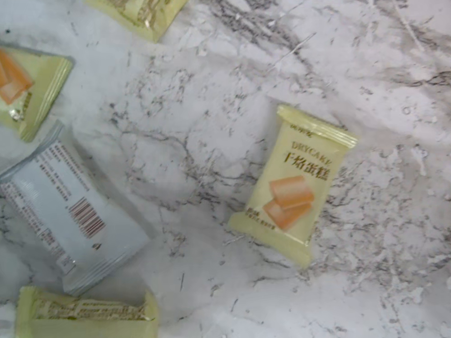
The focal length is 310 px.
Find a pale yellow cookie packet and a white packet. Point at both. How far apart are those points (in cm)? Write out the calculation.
Pale yellow cookie packet: pixel (288, 198), depth: about 18.4 cm
White packet: pixel (91, 234), depth: about 17.3 cm
Difference across the image: about 11.6 cm
Depth difference = 18.4 - 17.3 = 1.1 cm
Distance = sqrt(difference across the image^2 + depth difference^2) = sqrt(11.6^2 + 1.1^2) = 11.7 cm
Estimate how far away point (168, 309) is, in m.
0.184
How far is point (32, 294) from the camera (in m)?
0.168
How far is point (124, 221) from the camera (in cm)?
17.9
